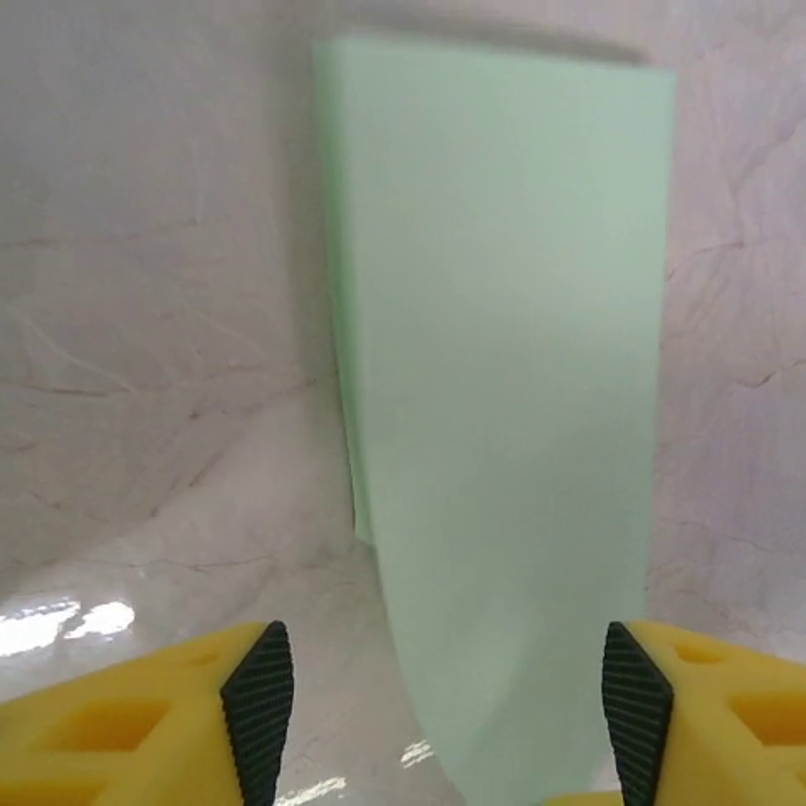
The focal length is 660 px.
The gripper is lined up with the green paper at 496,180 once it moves 12mm to the right and 53mm up.
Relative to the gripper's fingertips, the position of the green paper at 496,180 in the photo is higher.
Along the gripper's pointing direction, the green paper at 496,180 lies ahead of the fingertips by 82mm.
